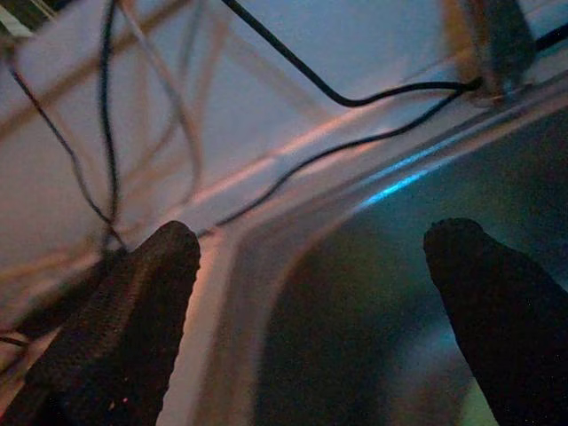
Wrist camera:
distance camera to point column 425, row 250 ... 4.0 inches
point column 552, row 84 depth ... 10.4 inches
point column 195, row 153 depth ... 14.6 inches
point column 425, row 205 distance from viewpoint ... 11.0 inches
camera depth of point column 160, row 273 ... 3.1 inches
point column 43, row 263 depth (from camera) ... 16.9 inches
